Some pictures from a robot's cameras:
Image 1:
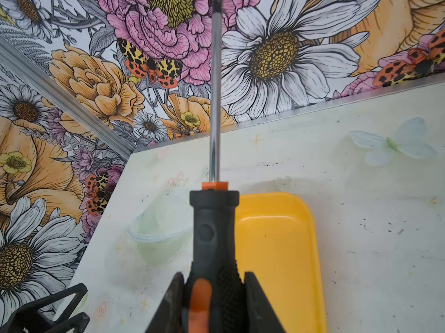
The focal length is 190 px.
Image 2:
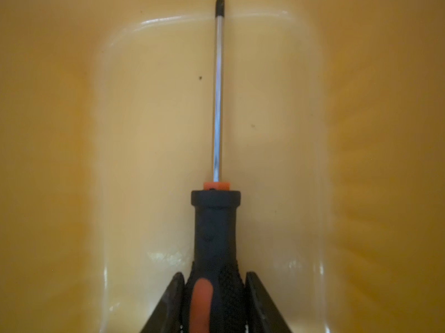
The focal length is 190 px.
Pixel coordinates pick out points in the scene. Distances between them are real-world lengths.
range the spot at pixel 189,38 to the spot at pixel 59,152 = 96 millimetres
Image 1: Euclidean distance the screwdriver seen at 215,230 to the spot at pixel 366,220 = 307 millimetres
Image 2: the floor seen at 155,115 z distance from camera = 115 millimetres
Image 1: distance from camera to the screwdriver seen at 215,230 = 84 millimetres
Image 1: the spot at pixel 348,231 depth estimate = 292 millimetres
